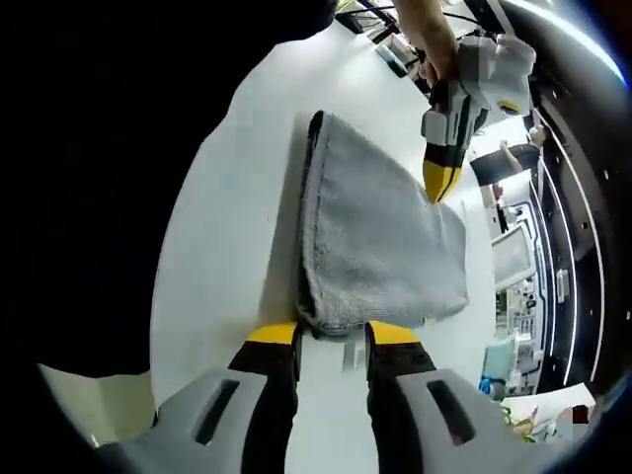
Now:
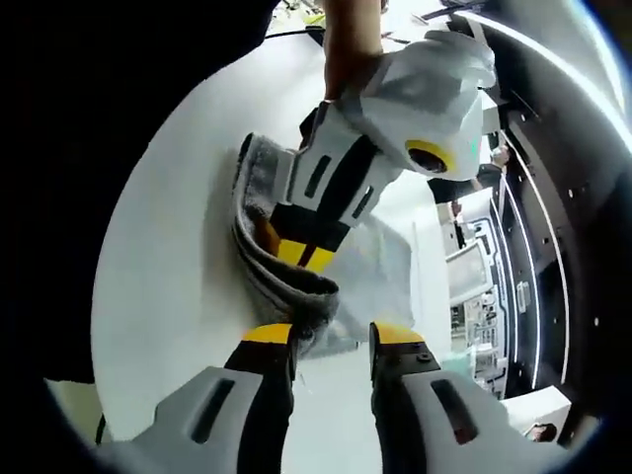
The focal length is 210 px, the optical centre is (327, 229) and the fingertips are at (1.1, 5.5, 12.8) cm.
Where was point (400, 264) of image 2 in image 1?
[457, 242]
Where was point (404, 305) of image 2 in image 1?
[462, 285]
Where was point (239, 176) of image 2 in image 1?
[313, 151]
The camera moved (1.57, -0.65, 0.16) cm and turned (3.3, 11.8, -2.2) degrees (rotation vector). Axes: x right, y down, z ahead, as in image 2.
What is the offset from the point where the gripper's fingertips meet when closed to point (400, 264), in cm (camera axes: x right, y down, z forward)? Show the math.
Same point in image 1: (457, 242)
Lens distortion: too large to triangulate
Estimated depth ≈ 34.5 cm
Right of the camera ≈ 12.7 cm
Down from the camera ≈ 6.0 cm
Offset = (right, down, depth) - fingertips = (12.7, 6.0, 34.5) - (1.1, 5.5, 12.8) = (11.6, 0.5, 21.7) cm
Would the fingertips close on that exact spot? no
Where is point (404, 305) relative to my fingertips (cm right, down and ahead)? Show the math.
Same point in image 1: (462, 285)
Lens distortion: too large to triangulate
Estimated depth ≈ 32.7 cm
Right of the camera ≈ 13.3 cm
Down from the camera ≈ 13.1 cm
Offset = (right, down, depth) - fingertips = (13.3, 13.1, 32.7) - (1.1, 5.5, 12.8) = (12.2, 7.6, 19.9) cm
Would the fingertips close on that exact spot? no
